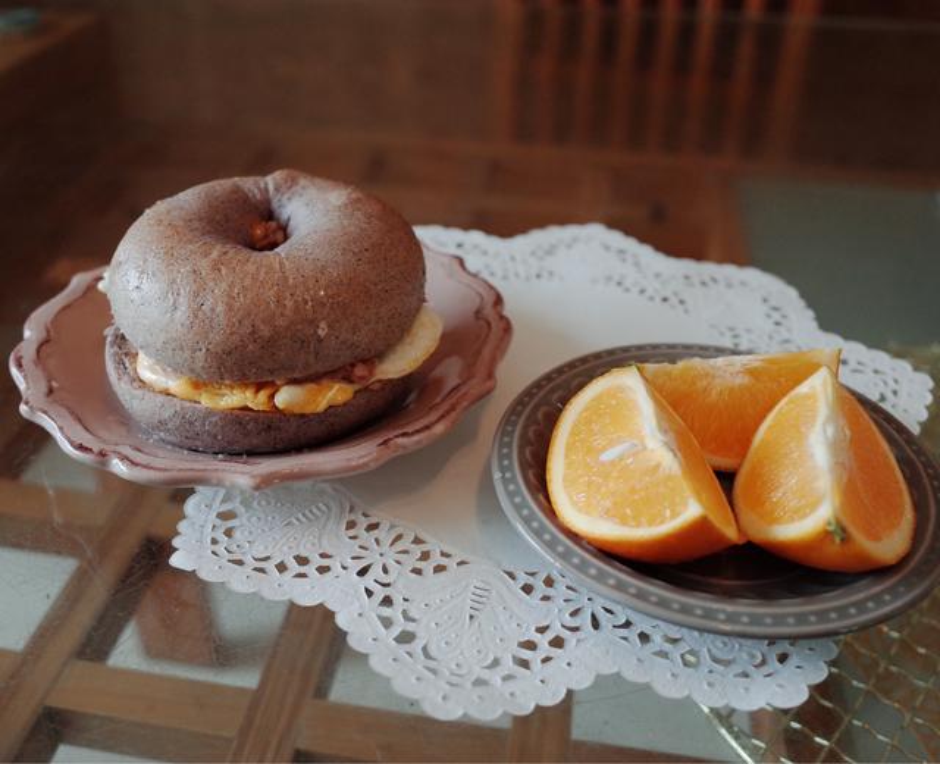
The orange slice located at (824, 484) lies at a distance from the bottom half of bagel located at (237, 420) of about 7 inches.
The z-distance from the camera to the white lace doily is 18 inches.
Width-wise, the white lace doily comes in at 8 inches.
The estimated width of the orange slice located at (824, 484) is 2 inches.
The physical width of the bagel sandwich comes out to 4 inches.
